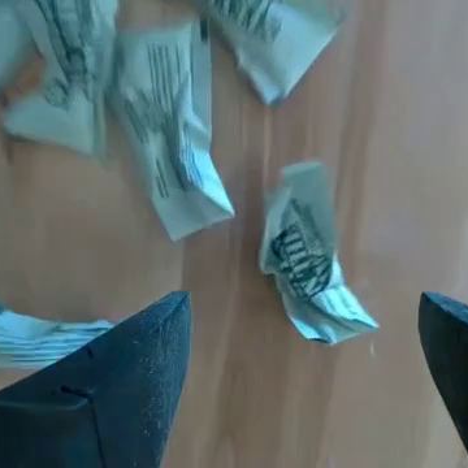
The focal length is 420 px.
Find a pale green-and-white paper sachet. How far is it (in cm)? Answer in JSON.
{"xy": [57, 117], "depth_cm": 11.3}
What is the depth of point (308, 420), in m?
0.137
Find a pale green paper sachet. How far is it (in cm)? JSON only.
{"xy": [297, 258], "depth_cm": 12.6}
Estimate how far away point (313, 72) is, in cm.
12.7
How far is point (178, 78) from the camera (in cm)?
11.6
